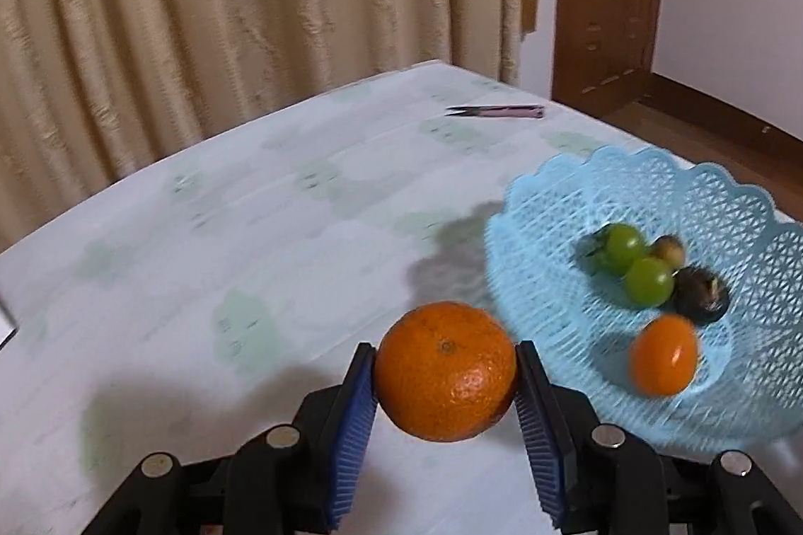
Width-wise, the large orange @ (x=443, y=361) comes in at 3.5 cm.
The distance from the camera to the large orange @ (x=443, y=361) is 10.1 cm.
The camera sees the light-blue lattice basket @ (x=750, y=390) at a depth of 18.1 cm.
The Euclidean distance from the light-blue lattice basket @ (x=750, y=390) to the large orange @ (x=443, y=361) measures 19.0 cm.
